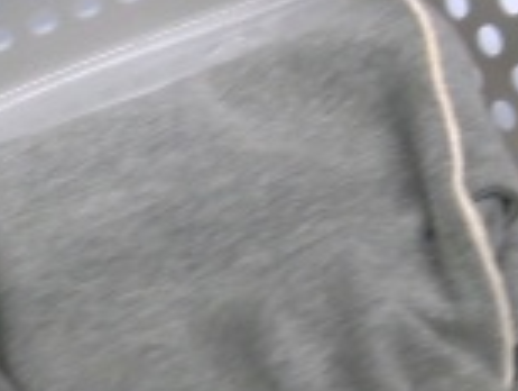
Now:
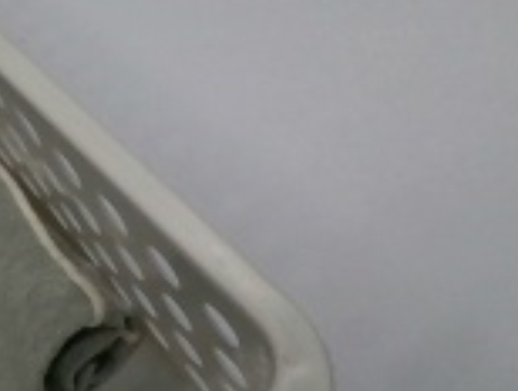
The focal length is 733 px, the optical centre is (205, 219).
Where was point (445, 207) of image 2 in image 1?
out of view
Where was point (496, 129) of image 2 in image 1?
out of view
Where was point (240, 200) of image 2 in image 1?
out of view
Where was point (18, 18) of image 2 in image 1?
out of view
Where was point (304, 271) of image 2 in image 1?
out of view
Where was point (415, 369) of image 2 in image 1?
out of view
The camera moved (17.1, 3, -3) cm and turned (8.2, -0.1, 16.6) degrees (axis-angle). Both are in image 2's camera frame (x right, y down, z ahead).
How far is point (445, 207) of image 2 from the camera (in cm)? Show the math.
Match in image 1: out of view, so can't triangulate
Depth ~ 20.0 cm
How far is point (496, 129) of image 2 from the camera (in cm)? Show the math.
Match in image 1: out of view, so can't triangulate
Depth ~ 21.1 cm
